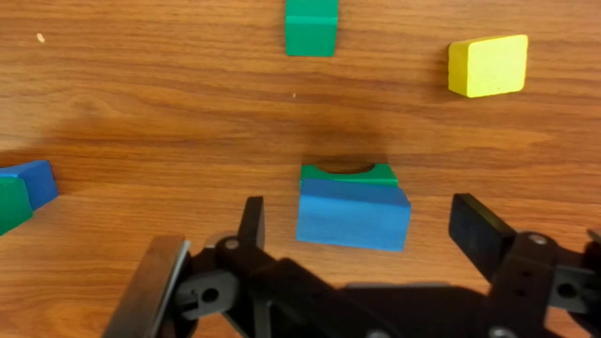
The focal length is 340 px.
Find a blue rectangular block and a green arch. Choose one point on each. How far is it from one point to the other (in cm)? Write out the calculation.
Blue rectangular block: at (353, 215), depth ≈ 18.8 cm
Green arch: at (383, 173), depth ≈ 22.1 cm
Offset in the image plane ≈ 3.3 cm
Depth offset = 22.1 - 18.8 = 3.3 cm
Straight-line distance = √(offset in the image plane² + depth offset²) = √(3.3² + 3.3²) = 4.7 cm
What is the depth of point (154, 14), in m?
0.218
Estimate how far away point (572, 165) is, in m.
0.231
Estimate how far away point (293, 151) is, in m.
0.240
